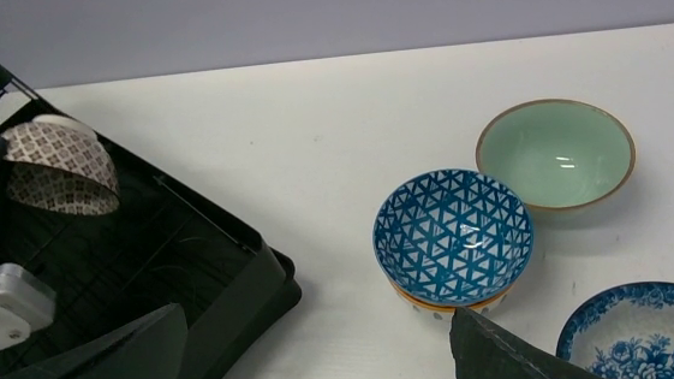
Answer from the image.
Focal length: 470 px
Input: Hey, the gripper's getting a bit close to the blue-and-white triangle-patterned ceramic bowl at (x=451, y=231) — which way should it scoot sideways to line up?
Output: right
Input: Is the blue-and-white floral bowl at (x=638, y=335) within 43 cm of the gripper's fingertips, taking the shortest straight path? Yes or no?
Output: Yes.
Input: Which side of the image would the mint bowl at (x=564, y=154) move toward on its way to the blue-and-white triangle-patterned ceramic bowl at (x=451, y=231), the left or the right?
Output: left
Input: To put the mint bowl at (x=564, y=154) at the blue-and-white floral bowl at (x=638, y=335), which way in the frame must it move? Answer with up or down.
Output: down
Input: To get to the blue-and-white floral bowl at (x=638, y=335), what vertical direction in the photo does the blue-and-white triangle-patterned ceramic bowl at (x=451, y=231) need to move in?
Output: down
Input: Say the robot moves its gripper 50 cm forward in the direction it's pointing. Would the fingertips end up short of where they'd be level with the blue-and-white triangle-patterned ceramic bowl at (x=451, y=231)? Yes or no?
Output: No.
